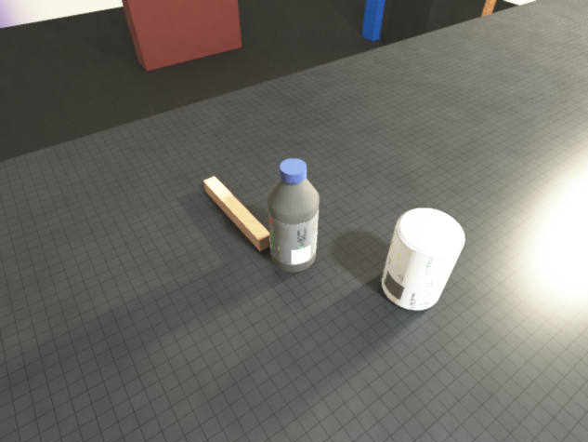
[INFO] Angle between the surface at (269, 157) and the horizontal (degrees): 0
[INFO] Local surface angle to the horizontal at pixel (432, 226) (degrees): 0
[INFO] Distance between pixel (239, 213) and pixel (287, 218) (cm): 13.9
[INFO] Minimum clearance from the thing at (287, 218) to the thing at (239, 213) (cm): 0.4
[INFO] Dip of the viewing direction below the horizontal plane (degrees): 45
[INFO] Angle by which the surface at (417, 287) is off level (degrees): 90
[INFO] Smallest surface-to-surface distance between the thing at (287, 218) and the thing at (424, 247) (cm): 9.3
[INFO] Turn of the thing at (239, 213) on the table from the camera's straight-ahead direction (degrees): 37
